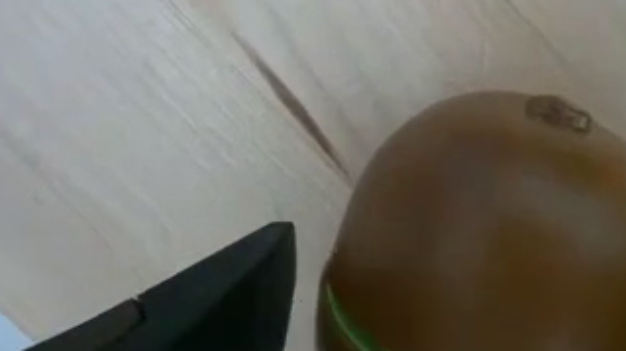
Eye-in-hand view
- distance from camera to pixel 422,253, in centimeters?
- ~8.4 cm
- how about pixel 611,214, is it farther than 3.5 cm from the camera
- yes
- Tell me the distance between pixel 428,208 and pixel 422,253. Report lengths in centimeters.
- ~0.6 cm
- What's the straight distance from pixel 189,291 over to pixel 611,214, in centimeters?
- ~5.5 cm
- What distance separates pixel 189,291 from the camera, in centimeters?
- ~8.4 cm
